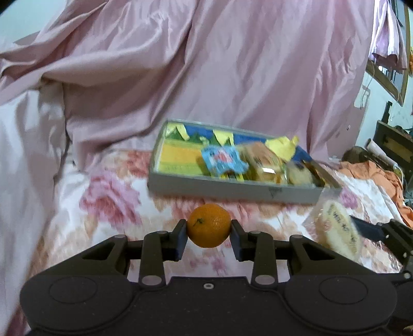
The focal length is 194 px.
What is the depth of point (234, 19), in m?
0.424
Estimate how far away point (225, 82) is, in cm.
49.5
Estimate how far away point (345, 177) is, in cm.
55.2
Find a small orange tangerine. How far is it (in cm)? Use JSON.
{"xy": [208, 228], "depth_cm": 13.5}
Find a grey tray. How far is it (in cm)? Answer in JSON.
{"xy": [232, 190], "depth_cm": 26.8}
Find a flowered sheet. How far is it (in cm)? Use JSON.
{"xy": [108, 201], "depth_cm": 25.9}
